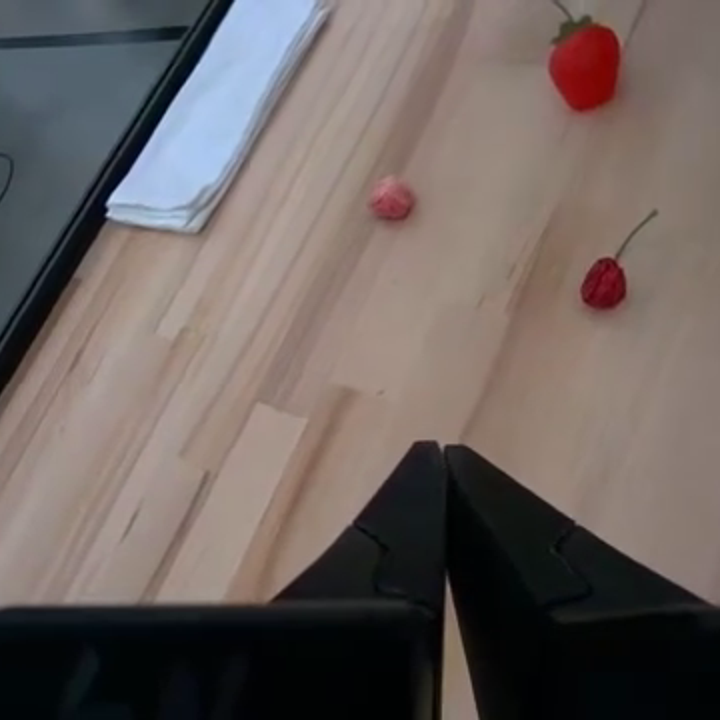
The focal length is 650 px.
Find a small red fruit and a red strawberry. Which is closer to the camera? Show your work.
Small red fruit: at (607, 279), depth: about 32.1 cm
Red strawberry: at (585, 61), depth: about 38.0 cm
Compare the depths: 32.1 < 38.0
Closer to the camera: small red fruit
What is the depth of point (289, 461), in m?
0.377
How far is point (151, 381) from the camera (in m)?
0.454
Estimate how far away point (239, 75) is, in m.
0.546
